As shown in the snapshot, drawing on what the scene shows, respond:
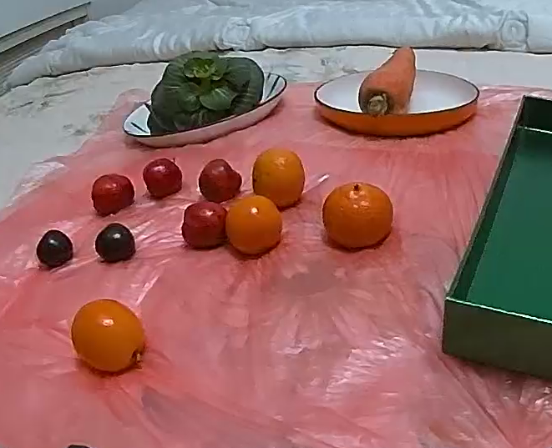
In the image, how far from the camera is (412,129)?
46.5cm

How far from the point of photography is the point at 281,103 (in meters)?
0.59

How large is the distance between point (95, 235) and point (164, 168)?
0.08m

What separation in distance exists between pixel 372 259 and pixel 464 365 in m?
0.10

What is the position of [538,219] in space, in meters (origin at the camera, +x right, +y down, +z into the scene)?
(0.173, -0.007, 0.311)

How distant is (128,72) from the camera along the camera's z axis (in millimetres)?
942

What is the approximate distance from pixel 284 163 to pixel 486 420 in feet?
0.78

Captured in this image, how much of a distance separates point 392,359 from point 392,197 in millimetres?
159

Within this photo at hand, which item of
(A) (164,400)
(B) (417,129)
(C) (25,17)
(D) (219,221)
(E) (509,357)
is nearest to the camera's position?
(E) (509,357)

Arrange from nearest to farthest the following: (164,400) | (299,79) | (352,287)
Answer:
(164,400)
(352,287)
(299,79)

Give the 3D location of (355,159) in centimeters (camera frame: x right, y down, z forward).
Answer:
(6.6, -5.5, 43.1)

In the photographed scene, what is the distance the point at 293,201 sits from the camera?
38.5 cm

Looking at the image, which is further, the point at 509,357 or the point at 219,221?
the point at 219,221

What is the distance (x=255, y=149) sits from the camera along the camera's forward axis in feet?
1.55

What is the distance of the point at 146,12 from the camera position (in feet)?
4.47

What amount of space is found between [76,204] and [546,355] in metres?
0.38

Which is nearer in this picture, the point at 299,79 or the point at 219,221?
the point at 219,221

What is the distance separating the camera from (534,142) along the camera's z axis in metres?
0.41

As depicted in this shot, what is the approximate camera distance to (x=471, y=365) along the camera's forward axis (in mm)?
224

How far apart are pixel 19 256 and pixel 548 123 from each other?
466 millimetres

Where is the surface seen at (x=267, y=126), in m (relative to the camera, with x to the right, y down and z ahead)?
(-0.009, -0.101, 0.524)

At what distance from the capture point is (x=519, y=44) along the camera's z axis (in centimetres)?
72.3

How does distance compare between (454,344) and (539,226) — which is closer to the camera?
(454,344)
